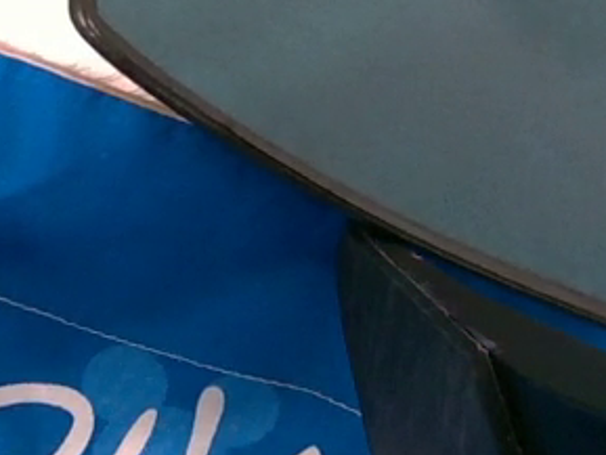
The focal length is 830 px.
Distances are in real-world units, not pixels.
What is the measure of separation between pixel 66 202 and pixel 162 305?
2.6 cm

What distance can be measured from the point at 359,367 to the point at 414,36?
0.054m

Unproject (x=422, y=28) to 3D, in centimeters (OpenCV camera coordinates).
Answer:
(1.9, -3.3, 13.7)

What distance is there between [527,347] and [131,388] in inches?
3.28

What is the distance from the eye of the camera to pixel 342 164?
13.9 cm

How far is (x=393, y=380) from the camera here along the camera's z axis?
120 millimetres

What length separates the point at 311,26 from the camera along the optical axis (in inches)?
5.30

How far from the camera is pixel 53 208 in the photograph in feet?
0.480

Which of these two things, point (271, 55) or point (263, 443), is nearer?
point (271, 55)

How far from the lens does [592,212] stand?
14.5cm

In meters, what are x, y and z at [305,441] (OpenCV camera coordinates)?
(0.000, 0.039, 0.159)

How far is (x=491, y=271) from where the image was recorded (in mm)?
144

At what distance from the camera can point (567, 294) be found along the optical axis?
146mm

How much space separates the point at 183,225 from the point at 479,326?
6.4 cm

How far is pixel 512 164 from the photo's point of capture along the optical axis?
14.3 centimetres

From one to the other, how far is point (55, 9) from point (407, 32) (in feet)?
0.202

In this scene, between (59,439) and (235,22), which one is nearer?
(235,22)

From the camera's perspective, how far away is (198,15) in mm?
131

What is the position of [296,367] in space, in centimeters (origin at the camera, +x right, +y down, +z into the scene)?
(-0.2, 2.5, 15.6)

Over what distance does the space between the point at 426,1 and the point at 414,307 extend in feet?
0.179
